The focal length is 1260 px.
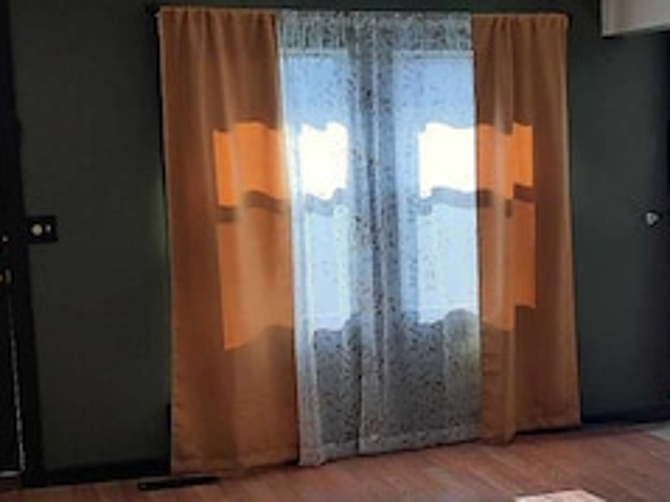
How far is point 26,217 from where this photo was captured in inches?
223

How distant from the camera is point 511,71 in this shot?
6.12 m

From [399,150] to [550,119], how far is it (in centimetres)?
80

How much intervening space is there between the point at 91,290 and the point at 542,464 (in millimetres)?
2172

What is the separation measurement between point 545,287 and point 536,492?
1.32 meters

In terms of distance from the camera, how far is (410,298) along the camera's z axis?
6.09 metres

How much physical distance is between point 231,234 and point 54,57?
104 cm

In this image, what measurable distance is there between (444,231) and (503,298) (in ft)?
1.45

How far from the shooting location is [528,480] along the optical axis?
5.45 meters

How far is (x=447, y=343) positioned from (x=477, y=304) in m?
0.25

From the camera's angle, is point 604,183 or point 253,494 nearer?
point 253,494

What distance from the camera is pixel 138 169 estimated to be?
19.0 ft

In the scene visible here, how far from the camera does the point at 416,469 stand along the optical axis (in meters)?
5.75

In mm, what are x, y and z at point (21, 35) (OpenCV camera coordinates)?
(-1301, -900, 5635)

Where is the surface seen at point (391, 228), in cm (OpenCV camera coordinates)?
(27, -11, 603)

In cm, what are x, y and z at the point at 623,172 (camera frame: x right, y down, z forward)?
(149, -41, 644)

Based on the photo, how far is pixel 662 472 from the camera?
17.9 ft

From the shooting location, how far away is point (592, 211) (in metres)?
6.41

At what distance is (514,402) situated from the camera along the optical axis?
6203mm
